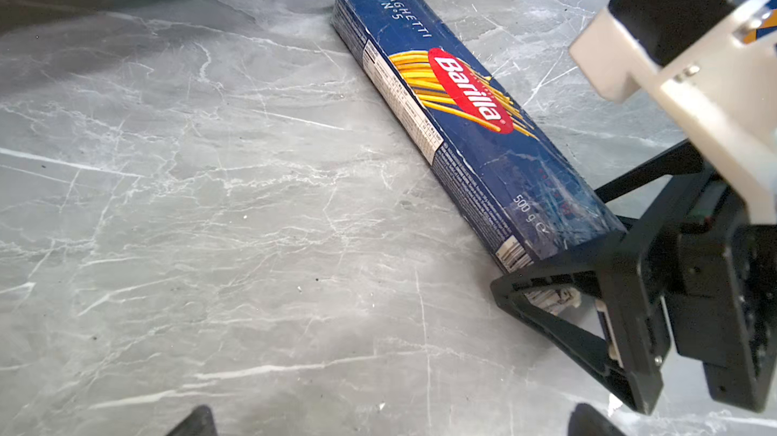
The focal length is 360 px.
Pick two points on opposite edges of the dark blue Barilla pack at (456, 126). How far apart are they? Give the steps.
Real size: about 6.9 cm
Edges: (423, 155), (502, 88)
Size in the image = sqrt((502 - 423)^2 + (155 - 88)^2) = 104 px
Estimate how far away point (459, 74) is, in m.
0.245
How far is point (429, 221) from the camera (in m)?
0.232
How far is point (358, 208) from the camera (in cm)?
22.7
